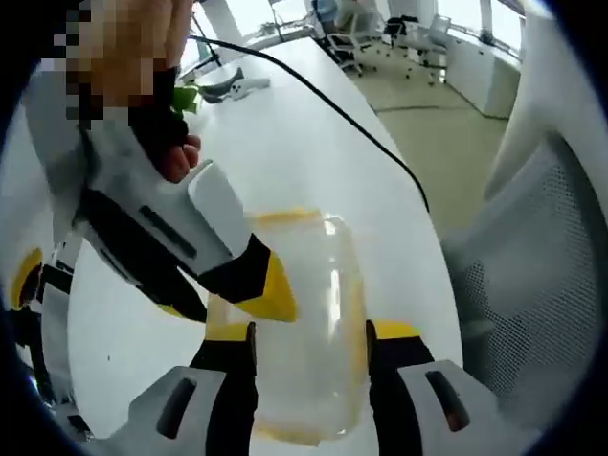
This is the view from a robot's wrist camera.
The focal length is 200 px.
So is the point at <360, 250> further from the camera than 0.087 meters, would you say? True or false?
True
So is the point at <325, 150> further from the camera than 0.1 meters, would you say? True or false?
True
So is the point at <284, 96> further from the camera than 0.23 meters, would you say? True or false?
True
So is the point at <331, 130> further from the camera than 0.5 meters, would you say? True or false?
False
